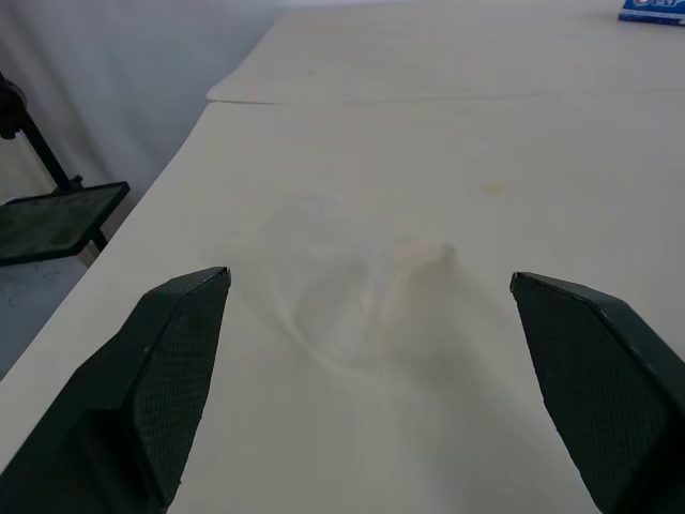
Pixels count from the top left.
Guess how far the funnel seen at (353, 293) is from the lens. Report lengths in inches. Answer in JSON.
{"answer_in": 6.1}

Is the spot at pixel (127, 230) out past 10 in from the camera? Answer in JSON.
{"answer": false}

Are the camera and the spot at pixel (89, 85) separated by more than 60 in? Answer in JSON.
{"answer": false}

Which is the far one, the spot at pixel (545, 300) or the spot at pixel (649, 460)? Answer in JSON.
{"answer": "spot at pixel (545, 300)"}

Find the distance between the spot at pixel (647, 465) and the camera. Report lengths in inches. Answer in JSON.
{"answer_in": 2.3}

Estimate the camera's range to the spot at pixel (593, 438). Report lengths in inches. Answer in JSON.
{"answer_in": 2.8}

